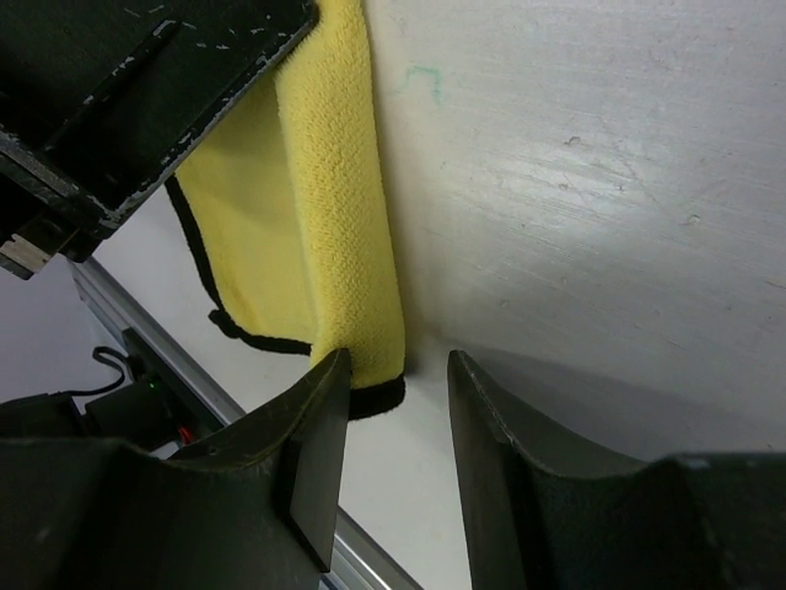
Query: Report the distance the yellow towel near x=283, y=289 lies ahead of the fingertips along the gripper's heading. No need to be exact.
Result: Roughly 5 centimetres
